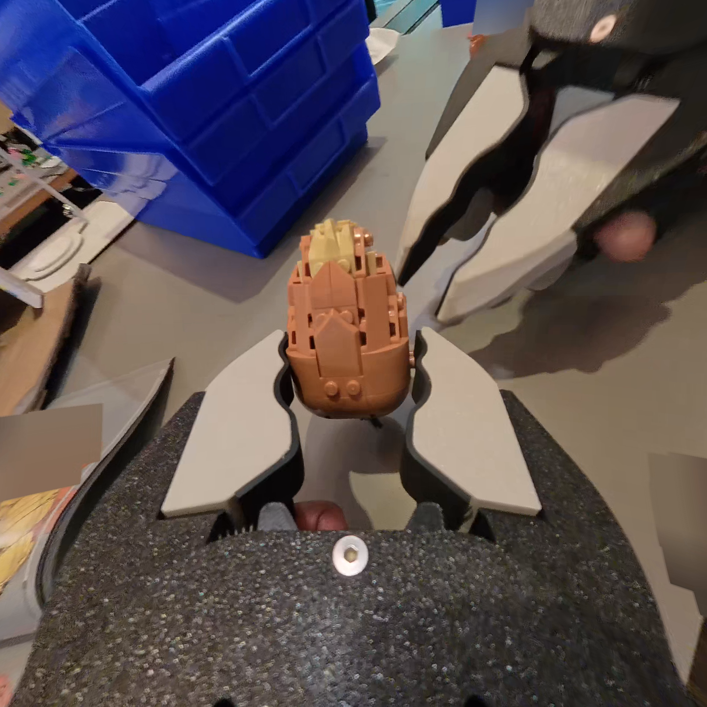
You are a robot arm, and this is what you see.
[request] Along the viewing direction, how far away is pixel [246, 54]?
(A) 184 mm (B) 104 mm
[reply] A
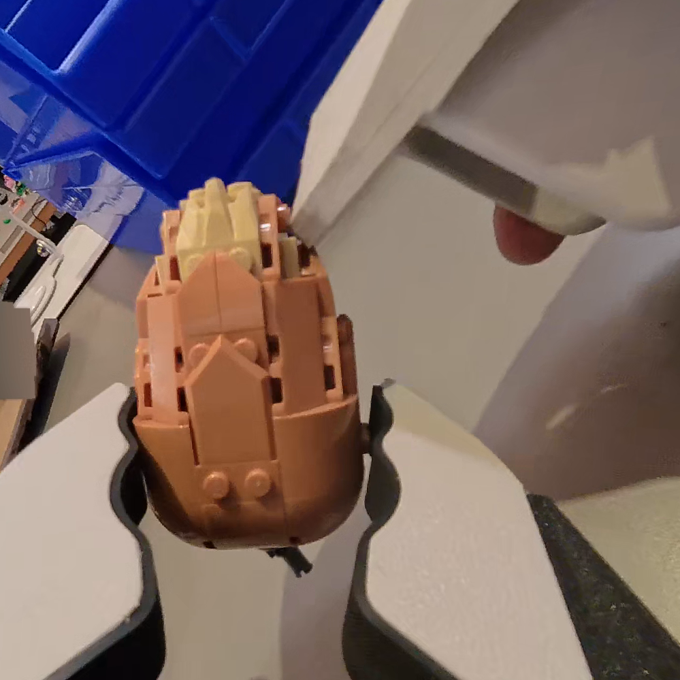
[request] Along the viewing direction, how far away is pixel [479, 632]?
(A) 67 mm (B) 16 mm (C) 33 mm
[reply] A
